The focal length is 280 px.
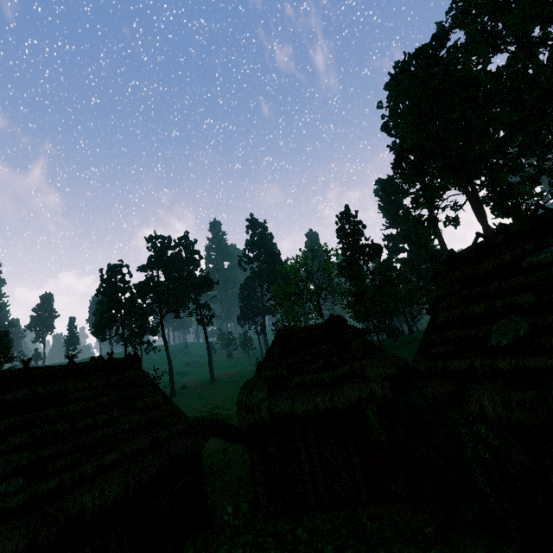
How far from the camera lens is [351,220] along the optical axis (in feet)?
156

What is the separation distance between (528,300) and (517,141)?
30327mm

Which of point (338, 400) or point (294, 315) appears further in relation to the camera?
point (294, 315)

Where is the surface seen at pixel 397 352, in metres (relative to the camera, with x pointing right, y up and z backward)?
(17.66, -11.00, -40.22)

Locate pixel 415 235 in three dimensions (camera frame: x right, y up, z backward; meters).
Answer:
(16.30, 4.82, -32.50)

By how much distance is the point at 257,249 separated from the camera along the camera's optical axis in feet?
252

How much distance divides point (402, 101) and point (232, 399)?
2617 inches

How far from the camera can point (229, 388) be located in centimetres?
4994

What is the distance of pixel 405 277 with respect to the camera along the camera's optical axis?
56375mm

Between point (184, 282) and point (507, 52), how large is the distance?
66.1 meters

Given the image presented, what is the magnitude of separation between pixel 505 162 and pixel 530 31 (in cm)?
2073

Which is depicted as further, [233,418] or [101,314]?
[101,314]

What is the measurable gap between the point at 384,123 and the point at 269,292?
47.0m

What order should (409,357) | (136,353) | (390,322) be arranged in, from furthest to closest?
(390,322)
(409,357)
(136,353)

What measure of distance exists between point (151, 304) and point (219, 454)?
5190cm

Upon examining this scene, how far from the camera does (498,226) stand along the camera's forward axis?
9.73 meters

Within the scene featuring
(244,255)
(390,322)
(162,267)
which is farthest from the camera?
(244,255)

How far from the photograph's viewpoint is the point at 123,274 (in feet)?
197

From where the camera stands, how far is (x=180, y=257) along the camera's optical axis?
67.6 metres

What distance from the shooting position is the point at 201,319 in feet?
213

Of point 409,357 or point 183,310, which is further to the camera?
point 183,310

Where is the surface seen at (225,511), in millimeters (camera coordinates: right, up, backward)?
(-2109, -9790, -11539)

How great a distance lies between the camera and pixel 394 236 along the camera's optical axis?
7138 centimetres
